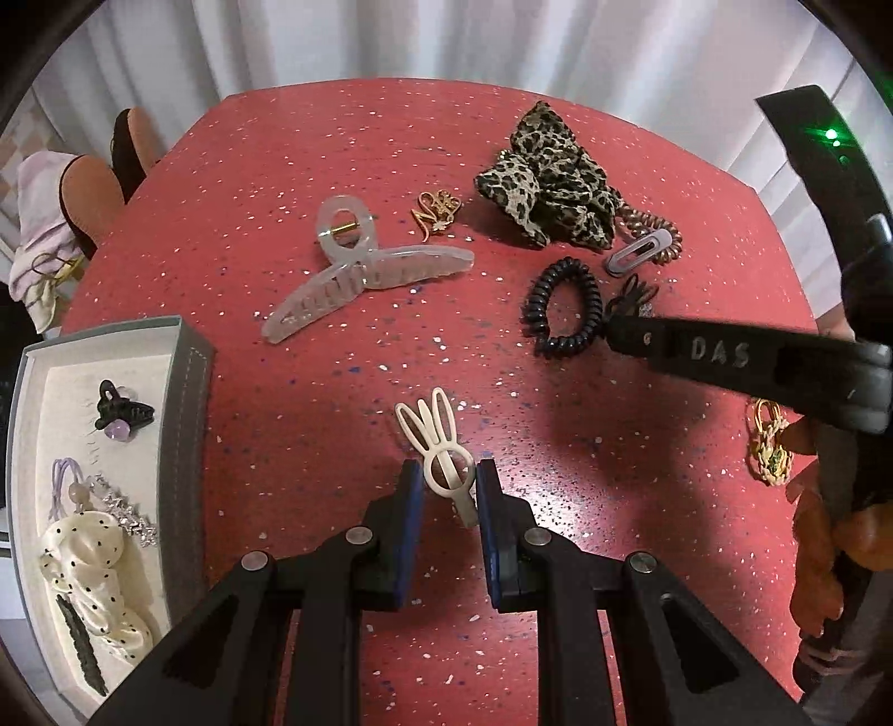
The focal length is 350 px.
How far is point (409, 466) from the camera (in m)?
0.111
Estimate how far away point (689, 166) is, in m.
0.276
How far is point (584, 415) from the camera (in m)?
0.161
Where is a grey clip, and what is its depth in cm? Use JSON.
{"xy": [646, 248], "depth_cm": 19.0}
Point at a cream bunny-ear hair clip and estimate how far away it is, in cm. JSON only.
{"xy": [435, 444], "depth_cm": 13.2}
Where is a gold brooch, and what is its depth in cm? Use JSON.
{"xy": [438, 208], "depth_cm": 19.0}
